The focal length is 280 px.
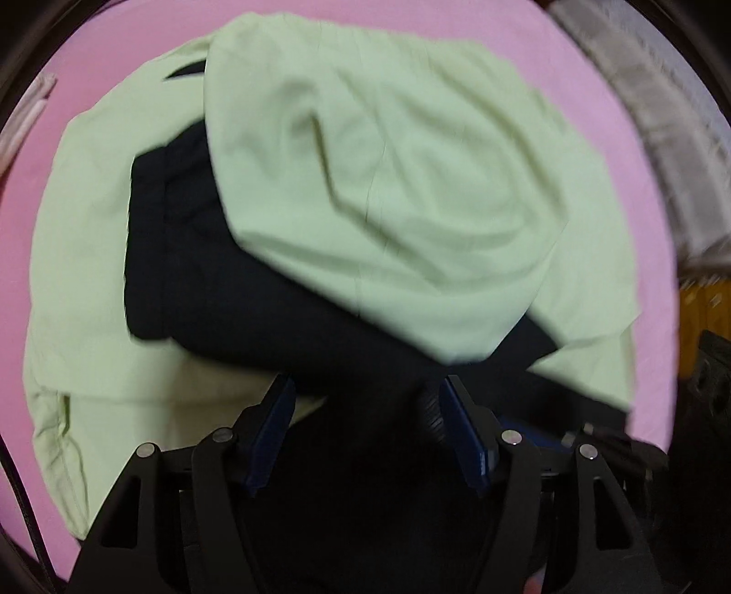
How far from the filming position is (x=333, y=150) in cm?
10.9

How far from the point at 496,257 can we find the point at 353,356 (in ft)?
0.28

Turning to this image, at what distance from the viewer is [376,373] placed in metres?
0.13

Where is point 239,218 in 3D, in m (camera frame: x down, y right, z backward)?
(-0.039, -0.053, -0.108)

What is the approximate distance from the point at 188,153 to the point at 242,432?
127 mm

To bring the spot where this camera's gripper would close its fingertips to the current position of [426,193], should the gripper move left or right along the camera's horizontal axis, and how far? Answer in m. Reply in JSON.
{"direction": "right", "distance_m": 0.029}

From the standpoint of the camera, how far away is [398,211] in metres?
0.12

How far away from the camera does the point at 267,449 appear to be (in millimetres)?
74

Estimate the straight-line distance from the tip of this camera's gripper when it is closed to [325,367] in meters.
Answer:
0.02

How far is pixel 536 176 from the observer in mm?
139

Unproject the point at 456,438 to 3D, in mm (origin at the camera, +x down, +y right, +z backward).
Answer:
(45, 32, -87)

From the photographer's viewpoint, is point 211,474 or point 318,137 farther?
point 318,137

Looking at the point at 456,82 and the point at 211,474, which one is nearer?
the point at 211,474

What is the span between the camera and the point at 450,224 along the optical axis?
0.394ft

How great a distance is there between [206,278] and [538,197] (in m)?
0.18

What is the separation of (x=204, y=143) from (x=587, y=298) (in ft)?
0.82

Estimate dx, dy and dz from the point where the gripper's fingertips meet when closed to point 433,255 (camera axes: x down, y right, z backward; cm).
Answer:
(-5.9, 3.1, 1.0)

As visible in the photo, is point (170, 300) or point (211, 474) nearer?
point (211, 474)

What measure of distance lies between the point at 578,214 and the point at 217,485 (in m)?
0.25

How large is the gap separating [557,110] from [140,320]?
0.35 m

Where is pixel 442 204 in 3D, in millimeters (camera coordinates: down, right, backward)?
(-49, 36, -120)

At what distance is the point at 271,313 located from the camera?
11.5 cm

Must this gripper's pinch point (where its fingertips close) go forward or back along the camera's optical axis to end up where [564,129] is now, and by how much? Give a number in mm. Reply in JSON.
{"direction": "forward", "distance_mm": 32}

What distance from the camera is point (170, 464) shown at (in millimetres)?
57

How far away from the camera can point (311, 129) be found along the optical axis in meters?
0.11
